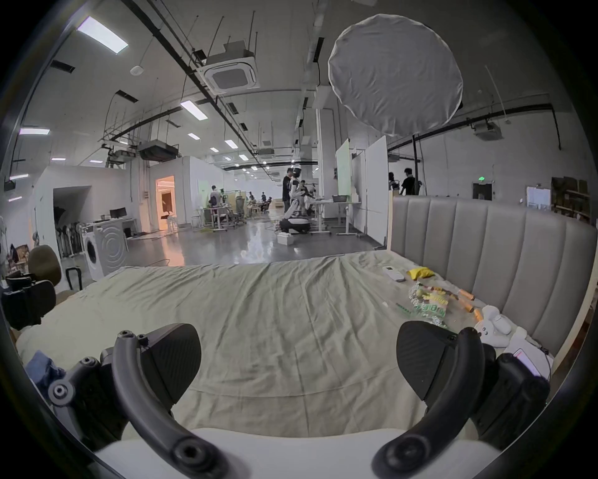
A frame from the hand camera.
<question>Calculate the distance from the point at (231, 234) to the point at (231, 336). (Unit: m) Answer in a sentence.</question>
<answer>The distance is about 4.44 m.</answer>
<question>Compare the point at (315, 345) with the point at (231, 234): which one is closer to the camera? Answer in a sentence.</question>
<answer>The point at (315, 345) is closer to the camera.</answer>
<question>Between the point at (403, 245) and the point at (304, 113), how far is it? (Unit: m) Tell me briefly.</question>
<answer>~7.13 m</answer>
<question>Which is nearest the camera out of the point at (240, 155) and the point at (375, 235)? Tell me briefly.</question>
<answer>The point at (375, 235), I think.</answer>
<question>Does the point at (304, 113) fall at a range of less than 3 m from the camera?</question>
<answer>no</answer>
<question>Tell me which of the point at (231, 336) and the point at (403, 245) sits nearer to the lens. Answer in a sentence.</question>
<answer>The point at (231, 336) is the nearer one.</answer>
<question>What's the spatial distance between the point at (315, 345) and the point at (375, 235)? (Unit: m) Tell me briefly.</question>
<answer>Around 2.93 m.</answer>
